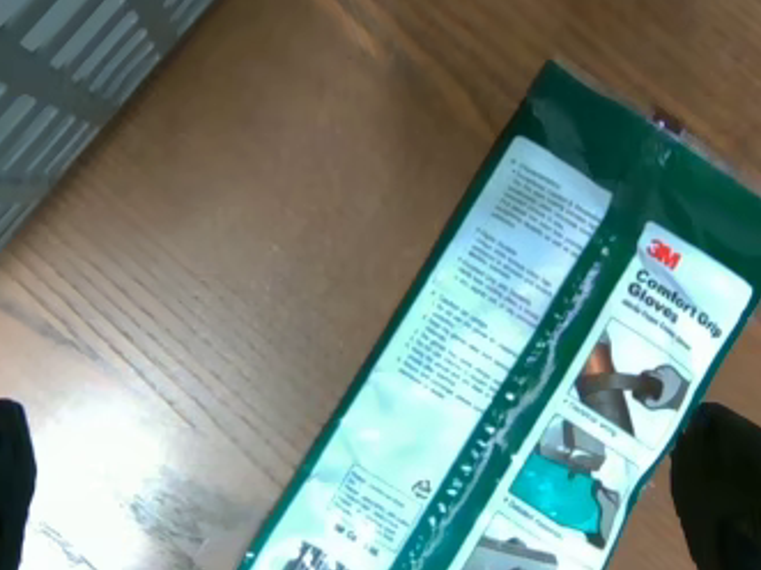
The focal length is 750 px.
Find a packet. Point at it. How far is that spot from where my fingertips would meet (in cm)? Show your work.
Where the fingertips would meet: at (340, 445), depth ≈ 9.5 cm
Packet: at (585, 293), depth ≈ 32.7 cm
Forward = object depth − fingertip depth = 32.7 − 9.5 = 23.2 cm
Right of the fingertips ≈ 10.5 cm
Down from the fingertips ≈ 1.5 cm
Straight-line distance = √(forward² + right² + down²) = √(23.2² + 10.5² + 1.5²) = 25.5 cm
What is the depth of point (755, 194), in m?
0.348
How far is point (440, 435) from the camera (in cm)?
31.8
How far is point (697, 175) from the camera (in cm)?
34.5
